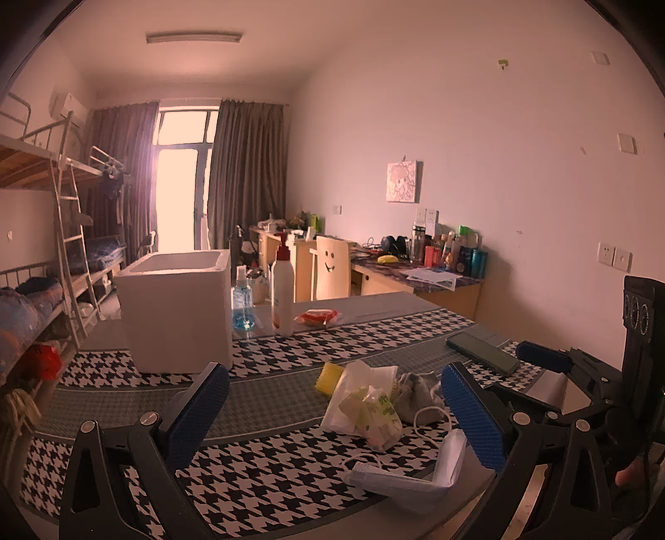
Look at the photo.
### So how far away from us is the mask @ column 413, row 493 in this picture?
The depth is 0.16 m.

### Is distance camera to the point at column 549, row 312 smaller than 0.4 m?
no

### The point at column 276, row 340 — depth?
About 0.47 m.

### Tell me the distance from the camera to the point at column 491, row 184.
About 1.08 m.

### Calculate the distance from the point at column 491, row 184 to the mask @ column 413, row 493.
I get 1.39 m.

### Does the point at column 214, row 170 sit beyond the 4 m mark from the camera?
no

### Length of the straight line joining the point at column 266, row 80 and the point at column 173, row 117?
Roughly 1.53 m in a straight line.

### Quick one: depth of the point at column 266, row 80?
About 2.79 m from the camera.

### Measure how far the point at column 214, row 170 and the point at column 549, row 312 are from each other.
My estimate is 3.99 m.

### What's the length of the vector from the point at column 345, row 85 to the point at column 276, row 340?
2.75 m

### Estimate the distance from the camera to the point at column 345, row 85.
About 2.05 m.

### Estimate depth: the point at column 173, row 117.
Looks like 2.64 m.

